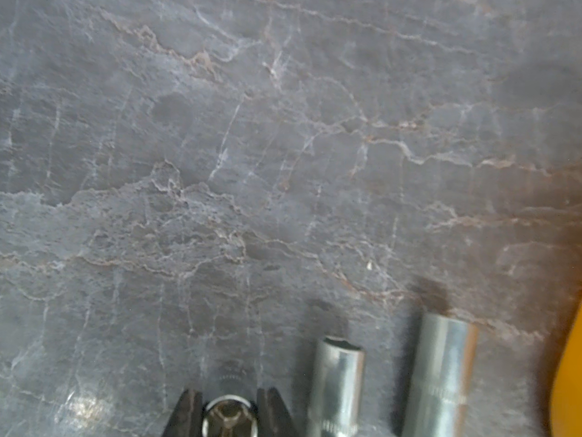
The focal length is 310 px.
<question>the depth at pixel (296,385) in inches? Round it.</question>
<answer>5 inches</answer>
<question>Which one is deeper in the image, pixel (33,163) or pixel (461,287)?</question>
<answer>pixel (461,287)</answer>
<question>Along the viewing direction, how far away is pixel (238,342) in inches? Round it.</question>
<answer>4 inches</answer>
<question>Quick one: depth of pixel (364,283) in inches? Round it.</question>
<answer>5 inches</answer>
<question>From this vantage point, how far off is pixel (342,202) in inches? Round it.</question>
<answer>5 inches</answer>
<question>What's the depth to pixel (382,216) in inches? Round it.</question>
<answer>5 inches</answer>
